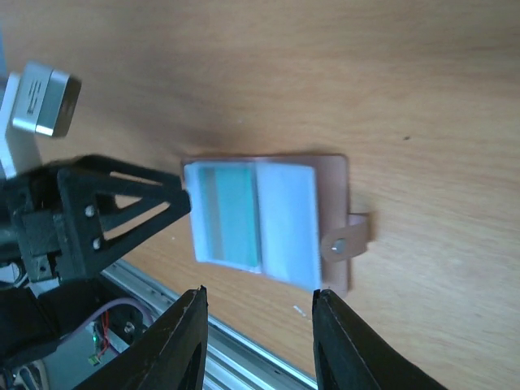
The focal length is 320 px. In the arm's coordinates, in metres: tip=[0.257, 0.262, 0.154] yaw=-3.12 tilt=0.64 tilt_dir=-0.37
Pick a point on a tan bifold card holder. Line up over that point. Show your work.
Tan bifold card holder: at (270, 215)
Spot straight below the gripper: (384, 205)
Offset right in the picture: about -0.080 m
Offset up in the picture: about -0.017 m
Picture right, in the arm's axes = (cos(yaw), sin(yaw)) = (cos(-3.12), sin(-3.12)) = (-1.000, -0.022)
Picture up, in the arm's axes = (-sin(yaw), cos(yaw)) = (0.022, -1.000)
Move = offset right * picture right + offset up * picture up = -0.080 * (-1.000, -0.022) + (-0.017) * (0.022, -1.000) = (0.080, 0.019) m
Goal = tip + move = (0.257, 0.262) + (0.080, 0.019) = (0.337, 0.281) m
Length of the move = sqrt(0.080^2 + 0.019^2) = 0.082 m
Lined up before the move (within 0.02 m)? 0.082 >= 0.02, so no
